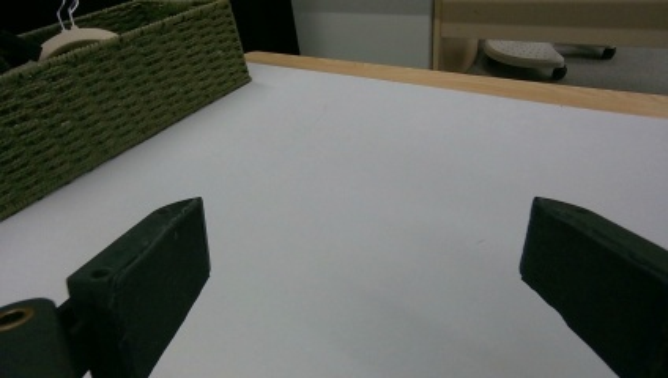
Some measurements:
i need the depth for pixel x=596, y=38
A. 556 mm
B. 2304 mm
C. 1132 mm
C
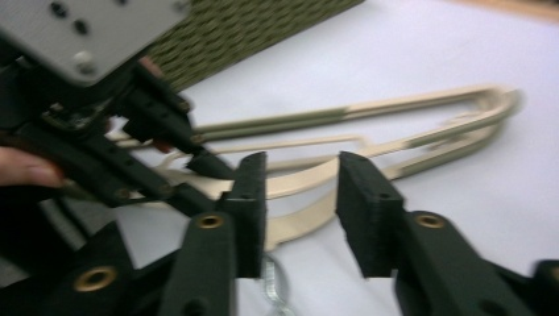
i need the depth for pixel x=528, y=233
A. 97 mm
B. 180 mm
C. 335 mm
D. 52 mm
B
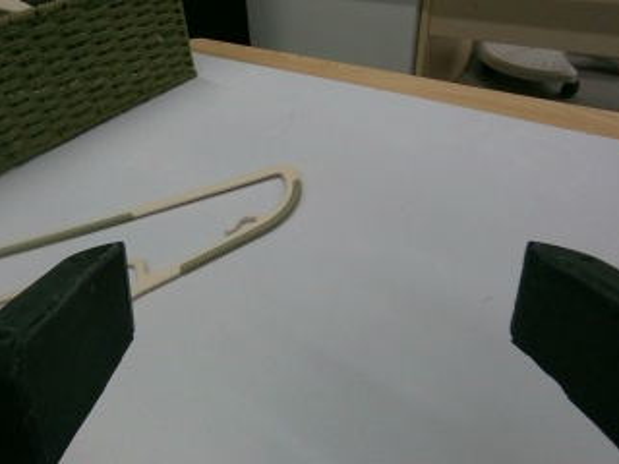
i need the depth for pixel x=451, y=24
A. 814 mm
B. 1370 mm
B
